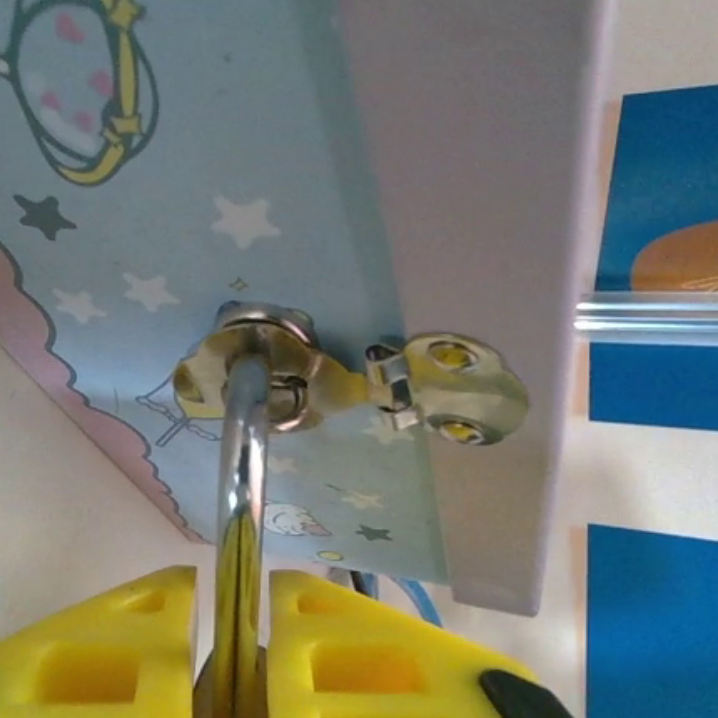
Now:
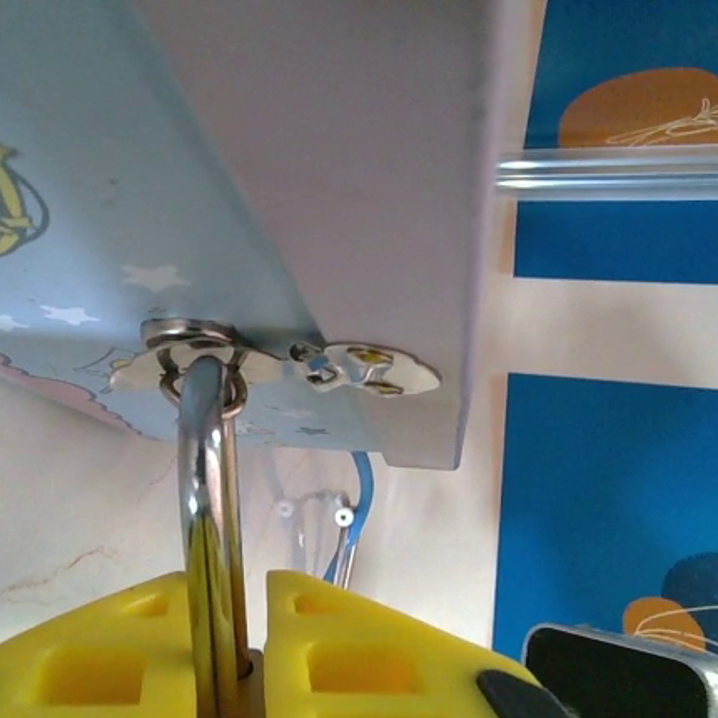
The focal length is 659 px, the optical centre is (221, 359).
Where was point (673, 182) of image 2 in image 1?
out of view
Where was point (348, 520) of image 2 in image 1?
hidden
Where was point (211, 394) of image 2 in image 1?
moved
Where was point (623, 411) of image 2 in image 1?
out of view
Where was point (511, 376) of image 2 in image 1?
[591, 528]
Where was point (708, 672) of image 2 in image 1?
out of view
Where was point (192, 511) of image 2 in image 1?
moved
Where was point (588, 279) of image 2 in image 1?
[671, 427]
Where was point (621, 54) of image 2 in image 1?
[696, 204]
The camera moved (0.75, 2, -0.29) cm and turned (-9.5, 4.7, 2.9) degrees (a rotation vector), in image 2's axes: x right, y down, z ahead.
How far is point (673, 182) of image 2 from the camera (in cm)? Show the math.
In image 1: out of view, so can't triangulate
Depth ≈ 69.0 cm
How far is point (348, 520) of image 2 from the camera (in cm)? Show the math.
In image 1: hidden, so can't triangulate
Depth ≈ 40.9 cm
